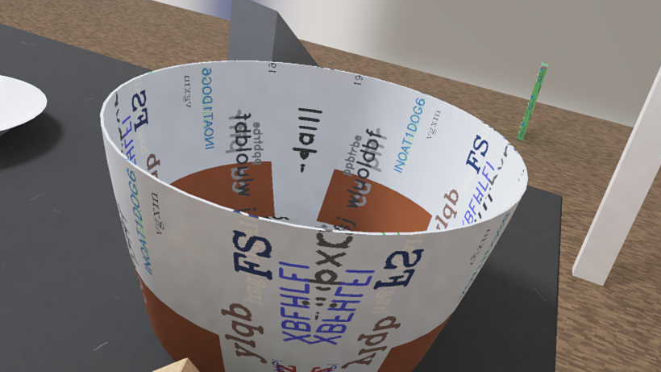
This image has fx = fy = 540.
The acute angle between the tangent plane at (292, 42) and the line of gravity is 0 degrees.
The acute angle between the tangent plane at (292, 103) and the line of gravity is 9 degrees.
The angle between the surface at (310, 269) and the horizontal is 81 degrees.
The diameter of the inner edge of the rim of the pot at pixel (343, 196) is 8.2 inches.
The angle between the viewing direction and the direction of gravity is 63 degrees.
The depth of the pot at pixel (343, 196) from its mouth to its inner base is 4.3 inches.
